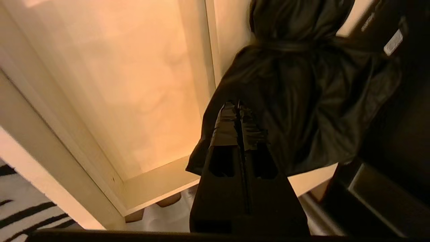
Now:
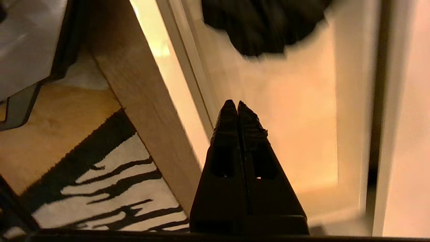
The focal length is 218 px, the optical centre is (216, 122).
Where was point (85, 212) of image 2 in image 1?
out of view
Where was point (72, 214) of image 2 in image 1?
out of view
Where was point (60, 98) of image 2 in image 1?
out of view
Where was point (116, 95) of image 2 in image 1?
out of view
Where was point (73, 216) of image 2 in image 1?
out of view
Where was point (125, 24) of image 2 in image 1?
out of view
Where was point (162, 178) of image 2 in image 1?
hidden
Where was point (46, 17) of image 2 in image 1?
out of view
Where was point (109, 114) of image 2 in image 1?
out of view
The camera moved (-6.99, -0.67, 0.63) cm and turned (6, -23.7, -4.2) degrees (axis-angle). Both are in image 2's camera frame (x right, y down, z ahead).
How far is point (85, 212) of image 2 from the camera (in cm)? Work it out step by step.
Same point in image 1: out of view, so can't triangulate
Depth by eye ≈ 78.3 cm
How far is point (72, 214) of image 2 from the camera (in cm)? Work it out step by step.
Same point in image 1: out of view, so can't triangulate
Depth by eye ≈ 78.6 cm
